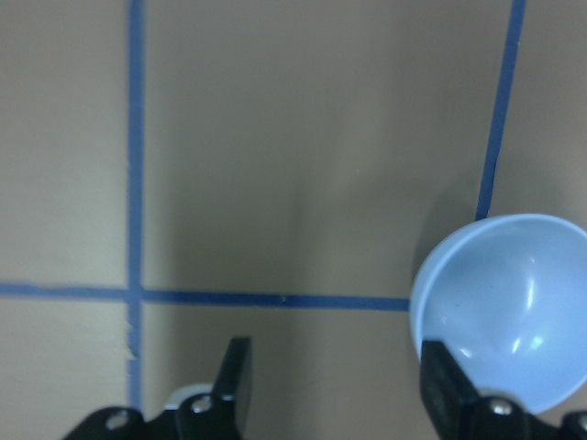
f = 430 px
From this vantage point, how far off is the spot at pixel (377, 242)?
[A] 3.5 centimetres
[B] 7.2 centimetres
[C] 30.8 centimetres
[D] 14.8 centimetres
C
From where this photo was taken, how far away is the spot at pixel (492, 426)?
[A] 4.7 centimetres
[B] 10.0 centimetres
B
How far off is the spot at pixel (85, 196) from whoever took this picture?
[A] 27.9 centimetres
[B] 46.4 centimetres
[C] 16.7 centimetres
A
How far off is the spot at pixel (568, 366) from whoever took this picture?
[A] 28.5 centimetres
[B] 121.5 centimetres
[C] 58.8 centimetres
A
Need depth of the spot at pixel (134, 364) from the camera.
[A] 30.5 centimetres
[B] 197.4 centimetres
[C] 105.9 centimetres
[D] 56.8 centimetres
A
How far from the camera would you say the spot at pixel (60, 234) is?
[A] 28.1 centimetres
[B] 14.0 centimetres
A
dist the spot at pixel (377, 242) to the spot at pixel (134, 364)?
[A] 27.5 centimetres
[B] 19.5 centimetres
B
